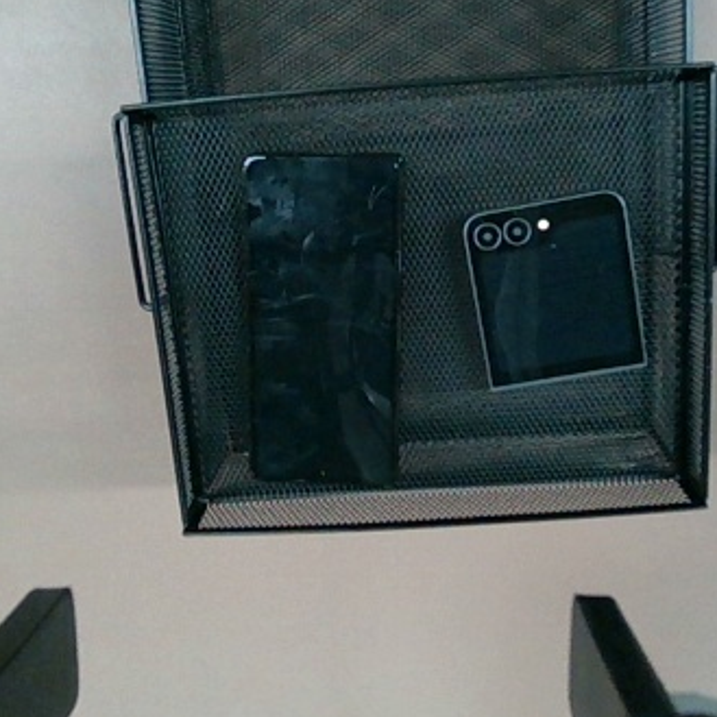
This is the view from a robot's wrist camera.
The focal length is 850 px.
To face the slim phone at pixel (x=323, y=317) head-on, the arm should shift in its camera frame up.
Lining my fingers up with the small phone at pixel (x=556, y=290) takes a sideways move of nine centimetres right.
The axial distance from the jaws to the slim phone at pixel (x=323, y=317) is twenty-three centimetres.
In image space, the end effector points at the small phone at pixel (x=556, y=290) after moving up.
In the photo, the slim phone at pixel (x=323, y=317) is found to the left of the gripper.
